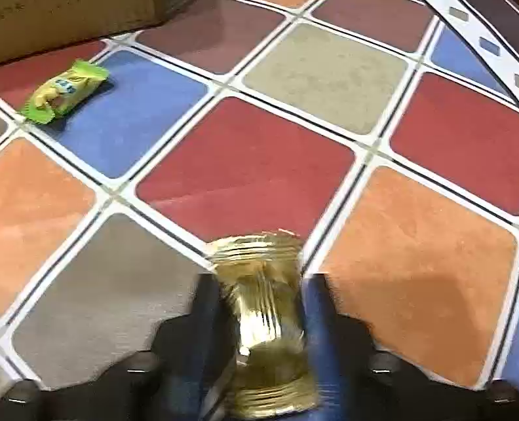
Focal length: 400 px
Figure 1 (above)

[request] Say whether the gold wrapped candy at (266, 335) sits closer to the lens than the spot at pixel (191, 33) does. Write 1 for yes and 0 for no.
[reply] 1
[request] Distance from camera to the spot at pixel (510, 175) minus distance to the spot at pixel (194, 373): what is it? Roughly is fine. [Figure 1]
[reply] ~3 in
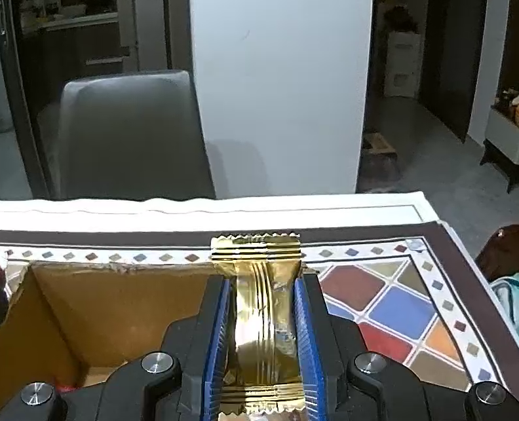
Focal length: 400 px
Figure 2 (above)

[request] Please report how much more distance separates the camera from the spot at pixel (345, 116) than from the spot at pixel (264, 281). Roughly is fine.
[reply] ~50 in
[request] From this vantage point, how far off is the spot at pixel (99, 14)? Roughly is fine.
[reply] ~114 in
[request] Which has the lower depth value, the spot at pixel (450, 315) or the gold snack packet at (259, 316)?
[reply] the gold snack packet at (259, 316)
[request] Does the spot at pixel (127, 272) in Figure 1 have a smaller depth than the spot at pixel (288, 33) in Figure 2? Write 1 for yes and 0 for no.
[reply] 1
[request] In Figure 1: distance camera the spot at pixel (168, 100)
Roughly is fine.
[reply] ~7 in
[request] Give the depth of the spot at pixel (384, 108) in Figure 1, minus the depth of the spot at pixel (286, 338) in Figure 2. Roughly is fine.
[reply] 3 in
